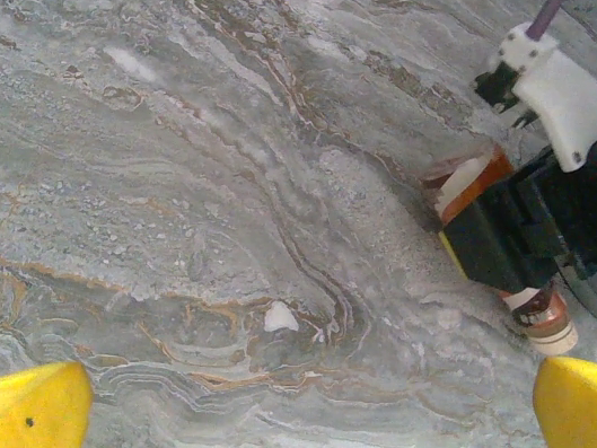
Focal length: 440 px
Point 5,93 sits 23.2cm from the camera.
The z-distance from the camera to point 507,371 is 32.6cm.
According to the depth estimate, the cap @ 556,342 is 31.2cm from the camera.
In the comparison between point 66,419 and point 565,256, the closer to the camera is point 66,419.
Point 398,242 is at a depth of 32.1cm.
